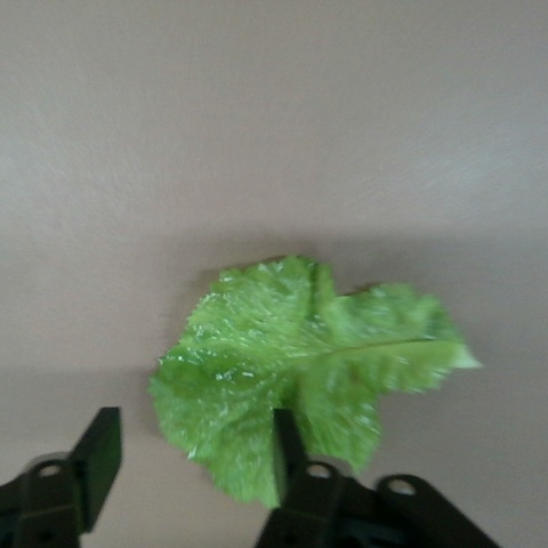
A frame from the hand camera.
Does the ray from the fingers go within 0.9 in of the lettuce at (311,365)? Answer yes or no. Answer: no
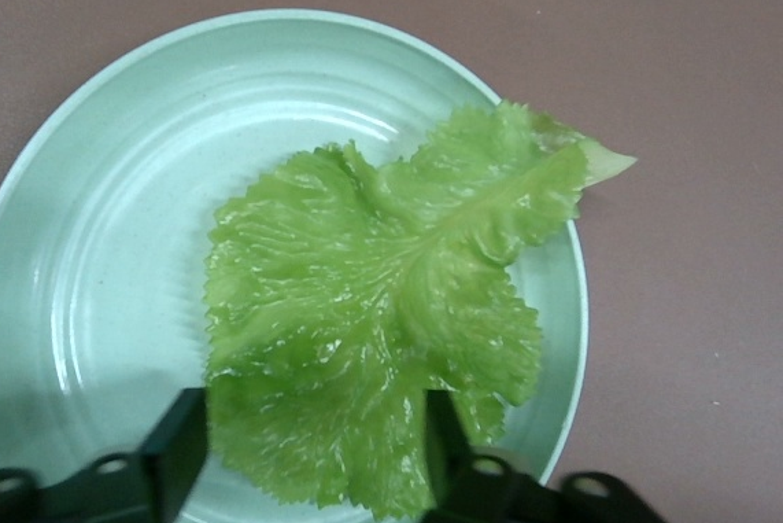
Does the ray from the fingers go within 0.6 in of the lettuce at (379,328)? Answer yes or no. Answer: no
